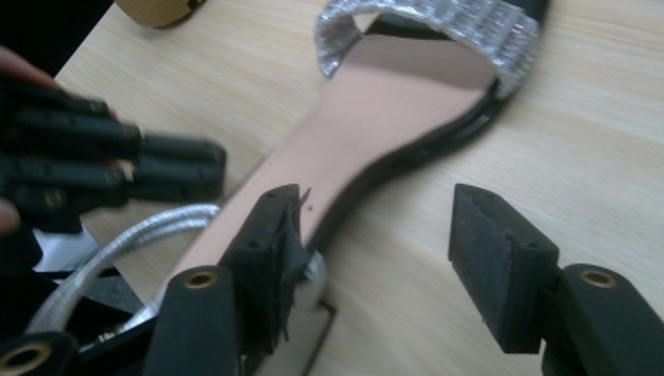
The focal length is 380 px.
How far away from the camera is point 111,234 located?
0.799ft

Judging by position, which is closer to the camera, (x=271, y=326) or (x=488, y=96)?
(x=271, y=326)

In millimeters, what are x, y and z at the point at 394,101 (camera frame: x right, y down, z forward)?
(30, -41, 177)

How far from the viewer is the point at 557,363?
0.07 metres

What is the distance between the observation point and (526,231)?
0.07 m

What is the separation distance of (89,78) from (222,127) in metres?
0.18

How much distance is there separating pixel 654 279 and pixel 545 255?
90 mm

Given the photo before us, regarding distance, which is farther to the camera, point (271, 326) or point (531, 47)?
point (531, 47)

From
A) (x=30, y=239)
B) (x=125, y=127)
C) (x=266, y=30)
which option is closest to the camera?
(x=125, y=127)

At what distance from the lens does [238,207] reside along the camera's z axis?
0.15 m

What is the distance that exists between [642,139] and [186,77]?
0.874 feet

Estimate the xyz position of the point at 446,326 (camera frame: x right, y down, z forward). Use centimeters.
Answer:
(4.4, 5.4, 14.4)

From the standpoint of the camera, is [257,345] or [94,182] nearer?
[257,345]

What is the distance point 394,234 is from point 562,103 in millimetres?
91

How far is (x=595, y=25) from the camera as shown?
16.1 centimetres

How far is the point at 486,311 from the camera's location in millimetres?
81

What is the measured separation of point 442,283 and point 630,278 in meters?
0.06

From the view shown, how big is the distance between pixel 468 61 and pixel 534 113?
0.125 ft

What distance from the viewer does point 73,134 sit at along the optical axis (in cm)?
17.4

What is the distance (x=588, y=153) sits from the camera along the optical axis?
14.5 cm

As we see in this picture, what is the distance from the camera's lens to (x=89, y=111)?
18.3cm

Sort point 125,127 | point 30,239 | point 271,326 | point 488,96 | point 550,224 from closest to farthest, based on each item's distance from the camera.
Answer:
1. point 271,326
2. point 550,224
3. point 488,96
4. point 125,127
5. point 30,239

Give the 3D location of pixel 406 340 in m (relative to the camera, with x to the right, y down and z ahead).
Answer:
(0.030, 0.060, 0.148)
